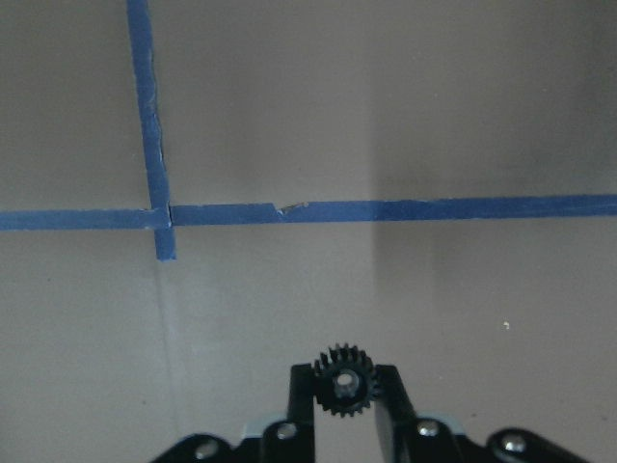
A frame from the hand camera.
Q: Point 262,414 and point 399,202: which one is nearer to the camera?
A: point 399,202
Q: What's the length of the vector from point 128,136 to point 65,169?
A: about 1.4 inches
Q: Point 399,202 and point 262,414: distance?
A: about 5.3 inches
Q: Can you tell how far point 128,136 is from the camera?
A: about 8.1 inches
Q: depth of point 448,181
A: about 8.0 inches
